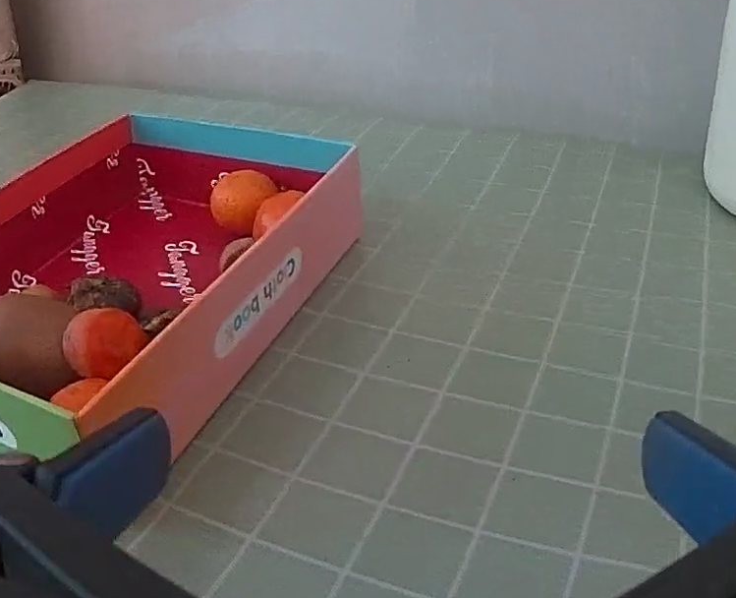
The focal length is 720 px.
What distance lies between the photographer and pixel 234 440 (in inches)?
11.79

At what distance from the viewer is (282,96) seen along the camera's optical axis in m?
0.673

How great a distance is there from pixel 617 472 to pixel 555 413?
0.042 meters

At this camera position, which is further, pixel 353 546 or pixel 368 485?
pixel 368 485

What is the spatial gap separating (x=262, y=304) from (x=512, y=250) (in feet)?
0.527

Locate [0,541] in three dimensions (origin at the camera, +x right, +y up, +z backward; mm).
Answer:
(-44, -29, -75)

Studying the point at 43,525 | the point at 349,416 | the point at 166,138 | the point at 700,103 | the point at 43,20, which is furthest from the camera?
the point at 43,20

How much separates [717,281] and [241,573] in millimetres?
297

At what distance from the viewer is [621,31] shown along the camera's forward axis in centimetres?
51.4

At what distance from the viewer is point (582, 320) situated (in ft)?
1.181

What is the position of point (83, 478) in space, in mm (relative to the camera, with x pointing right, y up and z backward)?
(-43, -27, -102)

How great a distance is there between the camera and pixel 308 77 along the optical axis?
0.651 metres

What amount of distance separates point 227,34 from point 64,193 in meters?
0.317

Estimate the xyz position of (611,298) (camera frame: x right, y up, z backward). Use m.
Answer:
(0.129, -0.001, -0.374)

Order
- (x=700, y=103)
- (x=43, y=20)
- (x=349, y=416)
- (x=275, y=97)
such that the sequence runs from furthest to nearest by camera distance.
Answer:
(x=43, y=20) → (x=275, y=97) → (x=700, y=103) → (x=349, y=416)

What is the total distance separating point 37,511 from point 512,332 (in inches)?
11.75

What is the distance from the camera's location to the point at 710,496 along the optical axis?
104 mm

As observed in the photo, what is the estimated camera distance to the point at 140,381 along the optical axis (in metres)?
0.255

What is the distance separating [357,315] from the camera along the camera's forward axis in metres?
0.371

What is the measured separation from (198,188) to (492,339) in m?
0.224

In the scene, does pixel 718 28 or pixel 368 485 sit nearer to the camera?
pixel 368 485

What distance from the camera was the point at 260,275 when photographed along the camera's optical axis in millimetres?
322

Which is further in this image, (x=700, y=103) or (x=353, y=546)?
(x=700, y=103)
